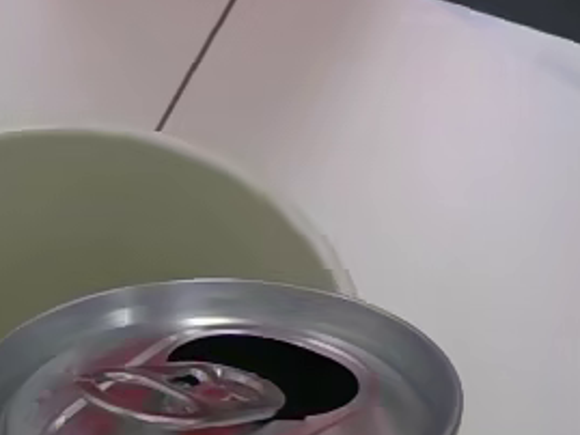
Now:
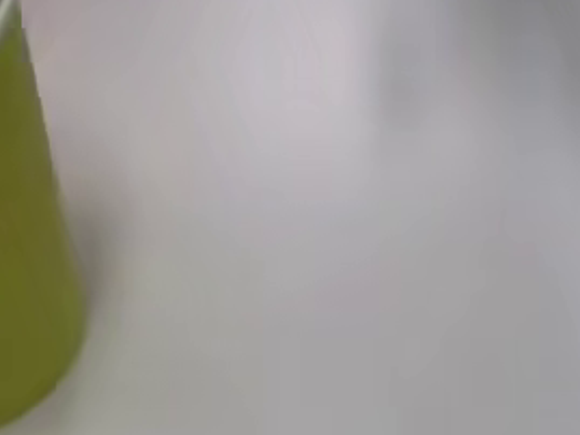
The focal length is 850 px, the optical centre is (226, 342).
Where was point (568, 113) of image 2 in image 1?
out of view
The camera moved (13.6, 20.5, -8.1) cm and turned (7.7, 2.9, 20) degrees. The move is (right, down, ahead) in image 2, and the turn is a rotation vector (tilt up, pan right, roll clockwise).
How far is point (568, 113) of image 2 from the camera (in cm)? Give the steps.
In image 1: out of view, so can't triangulate
Depth ≈ 56.5 cm
